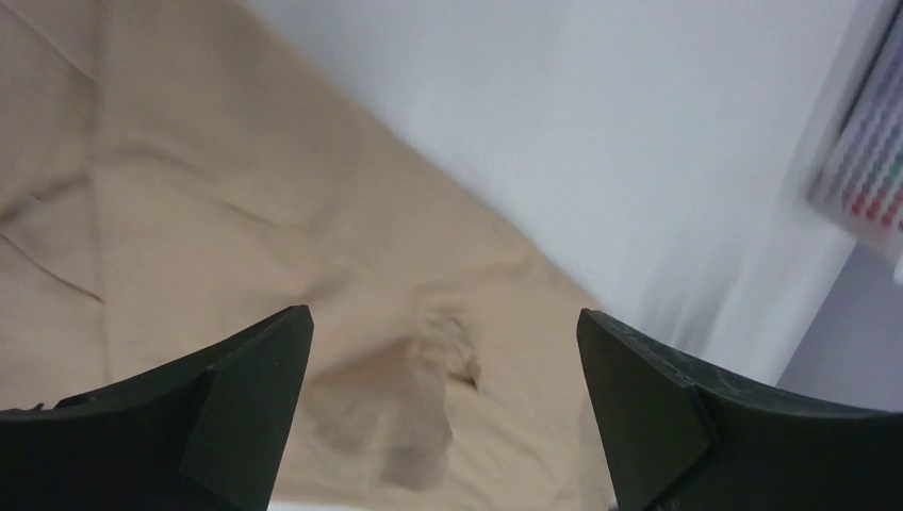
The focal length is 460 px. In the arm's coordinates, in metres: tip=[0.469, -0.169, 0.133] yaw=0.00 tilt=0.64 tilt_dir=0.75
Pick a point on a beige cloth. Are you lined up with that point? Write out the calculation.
Beige cloth: at (217, 199)
Spot straight below the gripper: (338, 205)
Error right in the image ≈ -0.055 m
Error up in the image ≈ 0.012 m
Image right, in the arm's axes = (cos(yaw), sin(yaw)) = (cos(0.00), sin(0.00)) = (1.000, 0.000)
Image up, in the arm's axes = (-sin(yaw), cos(yaw)) = (0.000, 1.000)
Move = error right × image right + error up × image up = -0.055 × (1.000, 0.000) + 0.012 × (0.000, 1.000) = (-0.055, 0.012) m
Target = tip + move = (0.469, -0.169) + (-0.055, 0.012) = (0.414, -0.157) m
Distance to move = √((-0.055)² + 0.012²) = 0.056 m
Lined up (within 0.02 m)? 0.056 ≥ 0.02, so no
